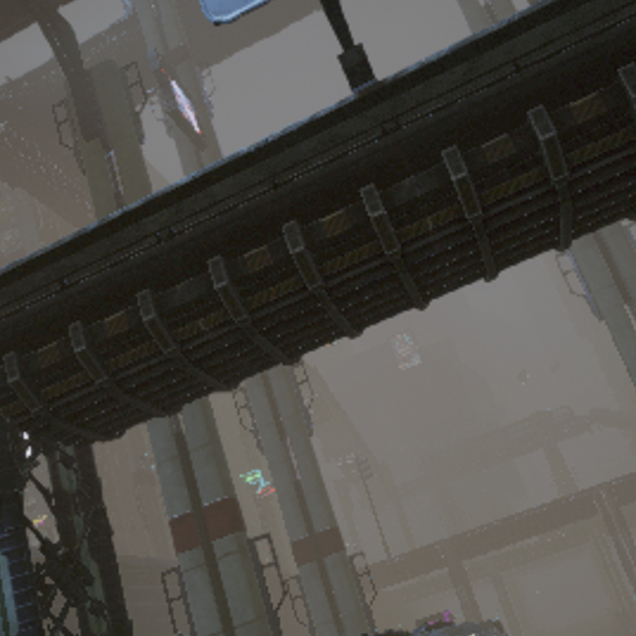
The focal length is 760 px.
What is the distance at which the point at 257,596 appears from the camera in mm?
20779

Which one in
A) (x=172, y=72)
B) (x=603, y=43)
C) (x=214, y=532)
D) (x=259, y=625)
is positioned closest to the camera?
(x=603, y=43)

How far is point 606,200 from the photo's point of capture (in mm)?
12415

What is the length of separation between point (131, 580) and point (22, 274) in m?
31.7

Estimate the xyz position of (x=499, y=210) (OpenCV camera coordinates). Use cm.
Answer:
(279, -157, 1191)

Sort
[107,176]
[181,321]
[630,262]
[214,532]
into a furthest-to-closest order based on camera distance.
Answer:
[630,262] → [107,176] → [214,532] → [181,321]

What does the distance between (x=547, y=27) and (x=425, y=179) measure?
105 inches

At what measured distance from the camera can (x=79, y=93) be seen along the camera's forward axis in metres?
28.2

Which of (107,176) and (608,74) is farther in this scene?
(107,176)

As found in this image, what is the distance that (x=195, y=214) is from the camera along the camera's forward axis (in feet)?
42.4

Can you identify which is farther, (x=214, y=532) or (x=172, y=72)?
(x=172, y=72)

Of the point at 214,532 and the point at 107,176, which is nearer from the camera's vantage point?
the point at 214,532

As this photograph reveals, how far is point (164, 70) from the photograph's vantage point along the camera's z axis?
37.6m

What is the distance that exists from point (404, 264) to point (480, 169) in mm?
1801

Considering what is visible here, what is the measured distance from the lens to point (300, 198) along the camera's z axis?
40.1 feet

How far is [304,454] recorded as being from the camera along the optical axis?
32.8 metres

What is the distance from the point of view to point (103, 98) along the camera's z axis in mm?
28732

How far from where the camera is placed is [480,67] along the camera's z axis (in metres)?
11.9

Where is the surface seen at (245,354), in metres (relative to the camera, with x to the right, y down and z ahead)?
(-1.27, 0.73, 13.54)

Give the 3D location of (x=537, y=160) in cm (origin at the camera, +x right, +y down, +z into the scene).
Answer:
(327, -225, 1162)

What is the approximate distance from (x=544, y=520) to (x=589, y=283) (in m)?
35.1

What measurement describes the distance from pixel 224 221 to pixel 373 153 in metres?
2.58

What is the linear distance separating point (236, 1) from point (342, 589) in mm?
24824
